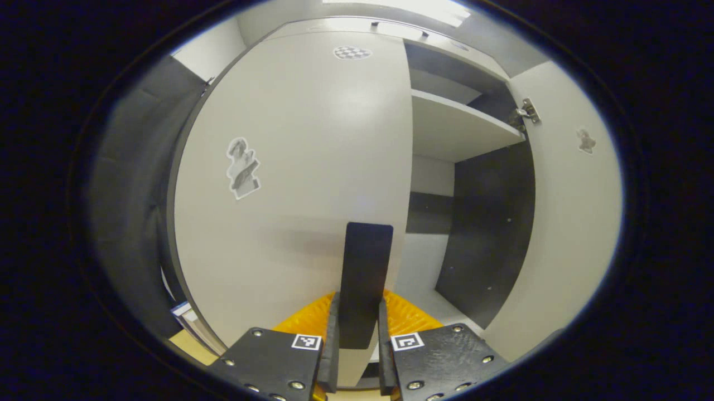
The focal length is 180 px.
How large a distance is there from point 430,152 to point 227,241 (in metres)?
0.47

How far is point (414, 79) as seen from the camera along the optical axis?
0.31 m

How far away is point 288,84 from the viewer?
142mm

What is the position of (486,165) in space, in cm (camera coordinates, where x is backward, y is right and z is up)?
(-33.0, 30.7, 10.0)

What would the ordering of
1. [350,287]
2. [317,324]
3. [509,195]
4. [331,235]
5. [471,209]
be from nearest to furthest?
1. [317,324]
2. [350,287]
3. [331,235]
4. [509,195]
5. [471,209]

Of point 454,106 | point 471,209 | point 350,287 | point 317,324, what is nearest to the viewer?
point 317,324

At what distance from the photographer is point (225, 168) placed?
13.7 centimetres

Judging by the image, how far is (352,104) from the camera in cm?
14.5

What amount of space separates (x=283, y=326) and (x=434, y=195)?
48.1 cm

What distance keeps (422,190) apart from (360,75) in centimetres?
38.2

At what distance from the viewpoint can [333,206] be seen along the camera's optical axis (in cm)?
14.3

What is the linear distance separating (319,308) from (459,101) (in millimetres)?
560

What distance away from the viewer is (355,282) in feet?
0.37

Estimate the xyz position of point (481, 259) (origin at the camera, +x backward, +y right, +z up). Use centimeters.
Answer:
(-31.6, 28.7, -14.6)

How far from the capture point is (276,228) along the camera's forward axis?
0.14m

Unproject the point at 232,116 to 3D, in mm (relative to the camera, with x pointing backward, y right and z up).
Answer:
(-137, -134, 108)

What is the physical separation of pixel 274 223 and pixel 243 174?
0.06m

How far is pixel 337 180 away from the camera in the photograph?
14.3 centimetres

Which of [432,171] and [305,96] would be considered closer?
[305,96]

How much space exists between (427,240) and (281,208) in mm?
432

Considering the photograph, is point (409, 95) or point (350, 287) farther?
point (409, 95)

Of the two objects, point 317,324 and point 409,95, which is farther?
point 409,95

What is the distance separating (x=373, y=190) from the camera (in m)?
0.14
